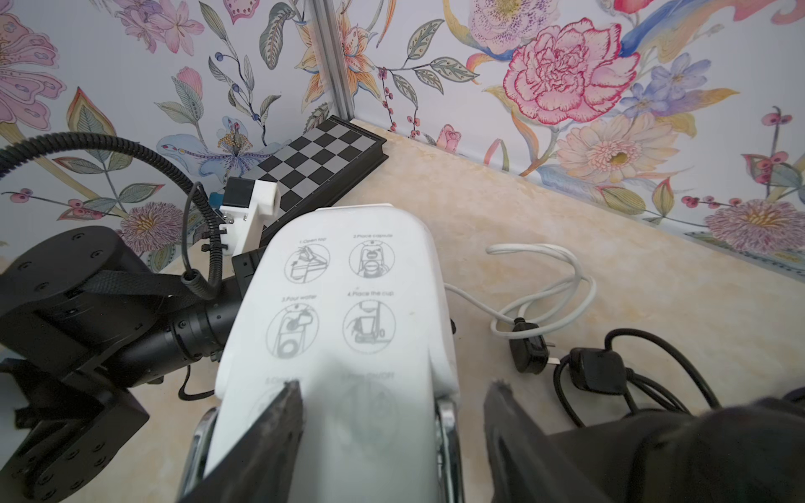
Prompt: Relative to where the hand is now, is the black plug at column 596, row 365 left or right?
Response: right

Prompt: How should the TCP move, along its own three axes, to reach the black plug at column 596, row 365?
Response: right 202 mm, then down 141 mm, then forward 138 mm

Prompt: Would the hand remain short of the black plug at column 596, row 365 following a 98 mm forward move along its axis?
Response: yes

